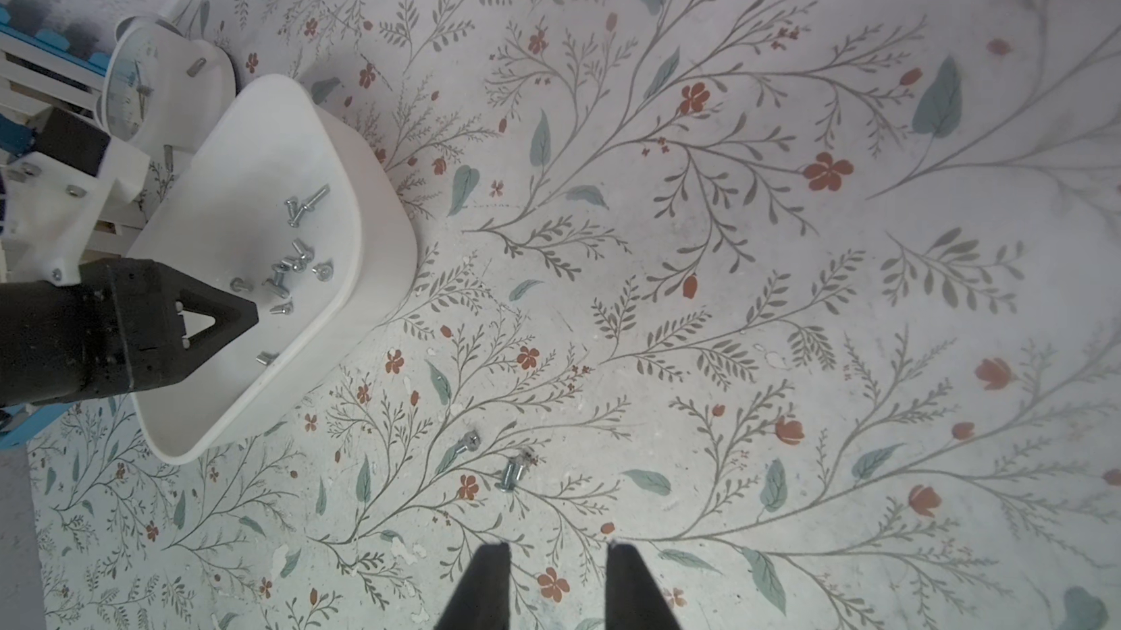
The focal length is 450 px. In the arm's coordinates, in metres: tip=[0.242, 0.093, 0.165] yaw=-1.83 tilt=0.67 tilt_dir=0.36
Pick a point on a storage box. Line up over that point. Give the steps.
Storage box: pixel (379, 211)
Going straight down, the gripper lands at: (683, 438)
Error right in the picture ≈ -0.168 m
Error up in the picture ≈ 0.118 m
Picture right, in the arm's axes = (cos(yaw), sin(yaw)) = (cos(-1.83), sin(-1.83)) = (-0.256, -0.967)
Picture up, in the arm's axes = (-sin(yaw), cos(yaw)) = (0.967, -0.256)
Move = error right * picture right + error up * picture up = -0.168 * (-0.256, -0.967) + 0.118 * (0.967, -0.256) = (0.157, 0.132) m
New position = tip + move = (0.242, 0.093) + (0.157, 0.132) = (0.399, 0.225) m
Length of the move = sqrt(0.157^2 + 0.132^2) = 0.205 m
Lined up to begin with (within 0.02 m)? 0.205 >= 0.02, so no
